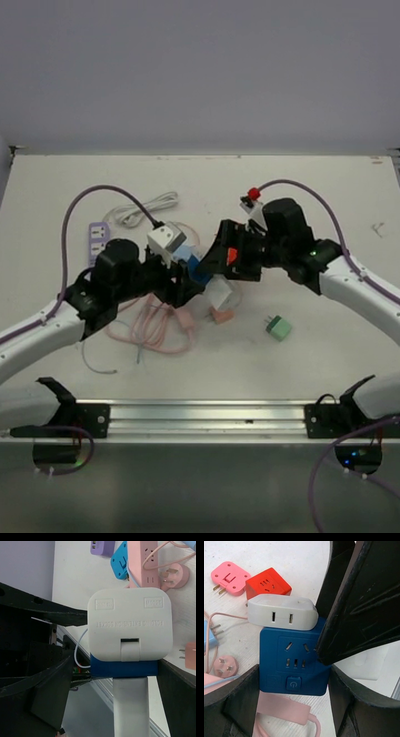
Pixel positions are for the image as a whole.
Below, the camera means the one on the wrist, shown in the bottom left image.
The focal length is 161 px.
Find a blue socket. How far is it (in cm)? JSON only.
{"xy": [124, 668], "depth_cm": 13.6}
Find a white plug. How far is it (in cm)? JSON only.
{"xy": [130, 628], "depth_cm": 12.1}
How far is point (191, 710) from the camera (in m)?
0.079
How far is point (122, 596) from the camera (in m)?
0.123
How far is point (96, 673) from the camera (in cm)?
13.8
